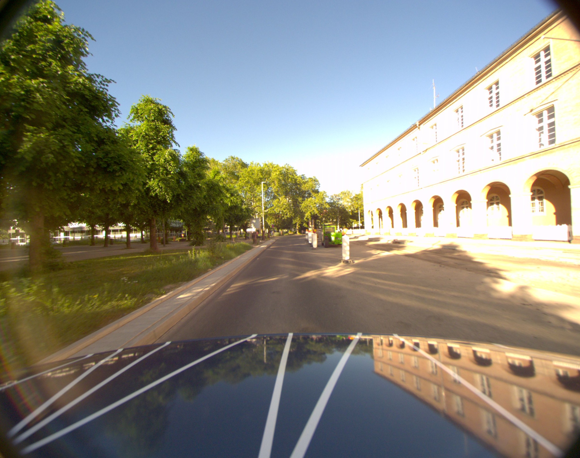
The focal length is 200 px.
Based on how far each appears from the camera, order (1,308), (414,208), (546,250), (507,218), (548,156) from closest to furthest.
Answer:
(1,308), (546,250), (548,156), (507,218), (414,208)

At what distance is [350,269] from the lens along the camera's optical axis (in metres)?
8.19

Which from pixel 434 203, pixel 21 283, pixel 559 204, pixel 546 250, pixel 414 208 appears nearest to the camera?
pixel 21 283

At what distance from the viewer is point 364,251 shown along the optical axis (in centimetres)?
1375

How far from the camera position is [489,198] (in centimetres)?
1970

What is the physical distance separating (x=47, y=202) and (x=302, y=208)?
52070 millimetres

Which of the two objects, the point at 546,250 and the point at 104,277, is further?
the point at 546,250

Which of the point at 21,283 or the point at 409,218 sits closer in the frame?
the point at 21,283

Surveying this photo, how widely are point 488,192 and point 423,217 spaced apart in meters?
12.2

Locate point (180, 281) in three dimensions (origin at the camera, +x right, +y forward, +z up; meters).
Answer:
(-3.16, 5.81, -1.43)

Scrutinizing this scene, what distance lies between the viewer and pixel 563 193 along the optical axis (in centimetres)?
1436

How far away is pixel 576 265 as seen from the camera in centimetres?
837

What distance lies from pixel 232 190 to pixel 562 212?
3103cm

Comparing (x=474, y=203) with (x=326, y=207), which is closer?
(x=474, y=203)

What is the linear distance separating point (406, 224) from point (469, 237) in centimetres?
1354

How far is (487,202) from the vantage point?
19.9 meters

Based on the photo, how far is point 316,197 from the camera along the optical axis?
52.4 metres

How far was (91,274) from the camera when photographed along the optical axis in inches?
299

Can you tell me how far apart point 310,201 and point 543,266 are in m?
40.8

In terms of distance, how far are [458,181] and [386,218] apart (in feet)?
44.6

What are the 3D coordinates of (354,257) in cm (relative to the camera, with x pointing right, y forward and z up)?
(344, 1115, -145)

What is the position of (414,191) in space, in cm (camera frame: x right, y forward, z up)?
(1549, 2562, 499)

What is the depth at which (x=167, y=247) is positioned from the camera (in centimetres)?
2170
